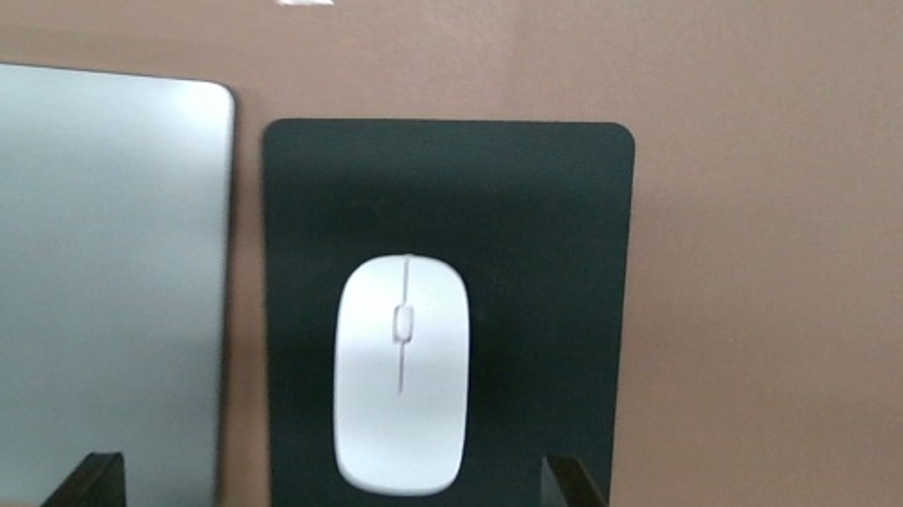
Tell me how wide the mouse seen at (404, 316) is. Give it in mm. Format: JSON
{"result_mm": 60}

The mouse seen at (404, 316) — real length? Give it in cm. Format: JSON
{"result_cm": 11.6}

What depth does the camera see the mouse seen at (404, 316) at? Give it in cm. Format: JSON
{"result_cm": 31.5}

